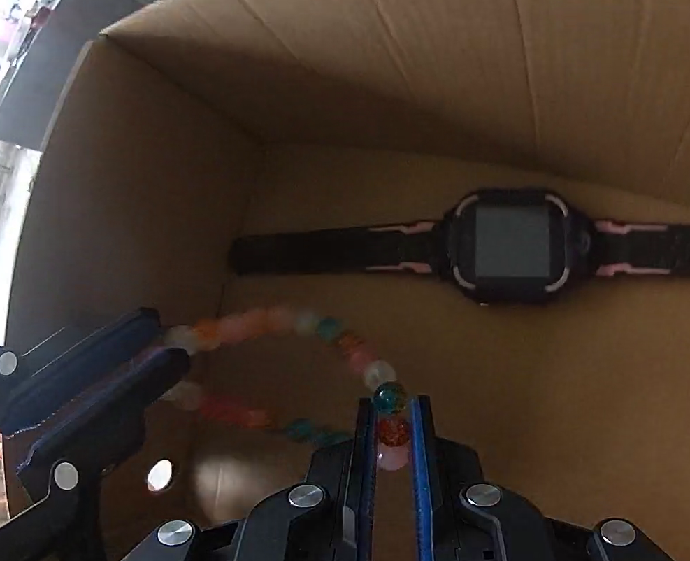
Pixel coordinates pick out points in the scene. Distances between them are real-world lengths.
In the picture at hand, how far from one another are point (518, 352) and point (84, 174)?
166 millimetres

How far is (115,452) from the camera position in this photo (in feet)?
0.317

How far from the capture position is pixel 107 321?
15.4cm

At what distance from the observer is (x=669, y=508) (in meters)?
0.101

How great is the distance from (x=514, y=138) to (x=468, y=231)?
0.121 ft

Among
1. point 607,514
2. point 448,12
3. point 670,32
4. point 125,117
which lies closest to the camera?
point 670,32

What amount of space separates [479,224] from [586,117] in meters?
0.049

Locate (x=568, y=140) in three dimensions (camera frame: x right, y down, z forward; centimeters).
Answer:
(7.0, -4.7, 12.0)

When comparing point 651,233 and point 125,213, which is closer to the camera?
point 651,233

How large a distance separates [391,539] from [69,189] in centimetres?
17.8

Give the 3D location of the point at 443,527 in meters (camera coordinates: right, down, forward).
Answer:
(0.018, 0.048, 0.072)

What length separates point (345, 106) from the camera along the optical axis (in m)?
0.150

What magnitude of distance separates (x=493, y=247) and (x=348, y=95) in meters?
0.073

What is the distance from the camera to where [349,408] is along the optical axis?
0.532 feet

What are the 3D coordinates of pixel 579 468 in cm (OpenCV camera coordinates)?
(7.8, 6.3, 11.9)

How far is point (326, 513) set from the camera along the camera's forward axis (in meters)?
0.077

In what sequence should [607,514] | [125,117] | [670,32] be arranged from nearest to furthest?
[670,32]
[607,514]
[125,117]

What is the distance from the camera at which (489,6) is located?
8.2 centimetres

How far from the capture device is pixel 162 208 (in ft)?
0.556

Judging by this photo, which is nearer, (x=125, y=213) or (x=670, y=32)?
(x=670, y=32)

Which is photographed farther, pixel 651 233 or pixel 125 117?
pixel 125 117

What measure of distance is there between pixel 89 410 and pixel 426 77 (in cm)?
13.2

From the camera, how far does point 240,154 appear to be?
19.8cm
